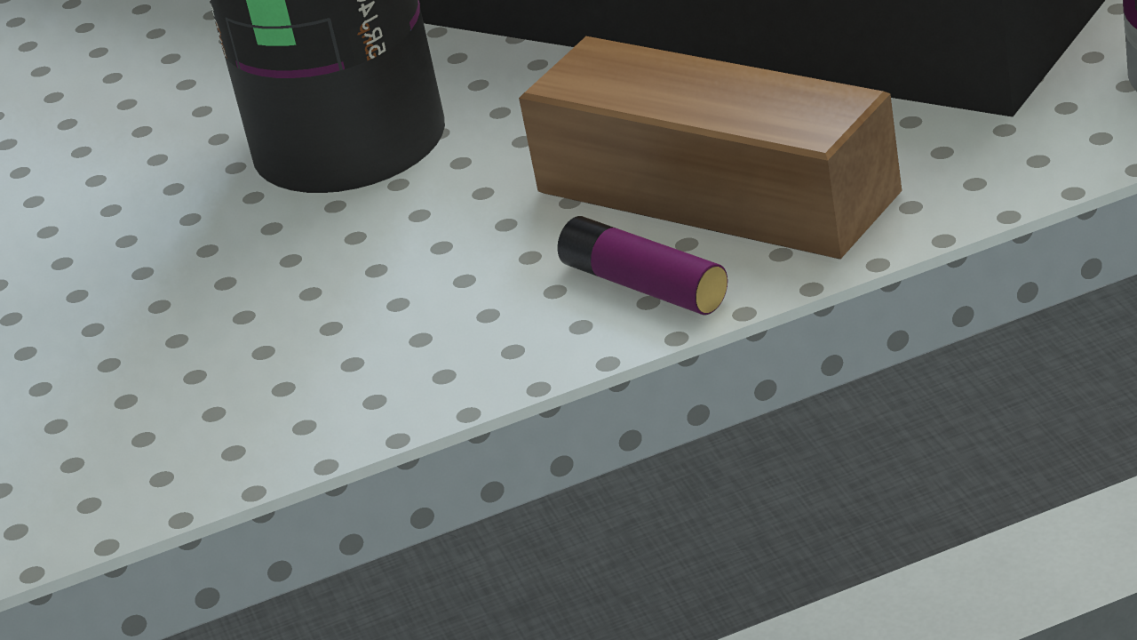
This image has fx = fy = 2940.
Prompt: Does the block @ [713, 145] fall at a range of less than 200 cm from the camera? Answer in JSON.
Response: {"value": true}

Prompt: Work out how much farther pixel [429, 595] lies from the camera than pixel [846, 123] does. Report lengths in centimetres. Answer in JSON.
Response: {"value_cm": 115.6}

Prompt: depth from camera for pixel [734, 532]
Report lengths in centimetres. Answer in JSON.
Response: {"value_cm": 194.8}

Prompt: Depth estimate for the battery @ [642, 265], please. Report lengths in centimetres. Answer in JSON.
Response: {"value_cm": 79.2}

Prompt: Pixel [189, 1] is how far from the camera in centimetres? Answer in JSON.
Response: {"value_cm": 98.7}

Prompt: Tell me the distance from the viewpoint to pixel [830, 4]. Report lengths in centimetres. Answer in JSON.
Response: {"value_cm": 85.5}

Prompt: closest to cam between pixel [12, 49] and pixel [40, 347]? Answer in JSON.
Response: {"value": "pixel [40, 347]"}

